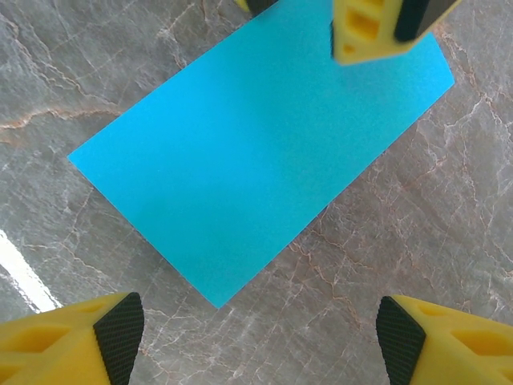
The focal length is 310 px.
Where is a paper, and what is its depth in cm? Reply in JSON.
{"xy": [220, 166], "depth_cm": 13.4}
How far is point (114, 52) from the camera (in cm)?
13.3
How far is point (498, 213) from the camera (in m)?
0.233
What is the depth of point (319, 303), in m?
0.183
